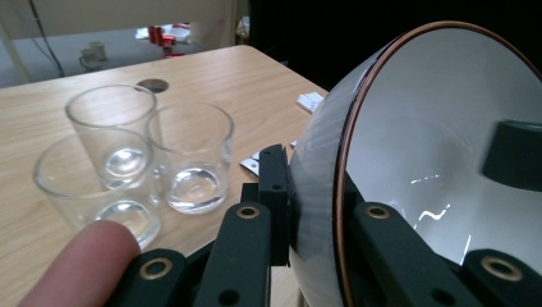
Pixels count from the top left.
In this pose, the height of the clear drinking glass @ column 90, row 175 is 8.4 cm.
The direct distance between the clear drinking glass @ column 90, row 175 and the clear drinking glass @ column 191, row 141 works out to 9.5 cm.
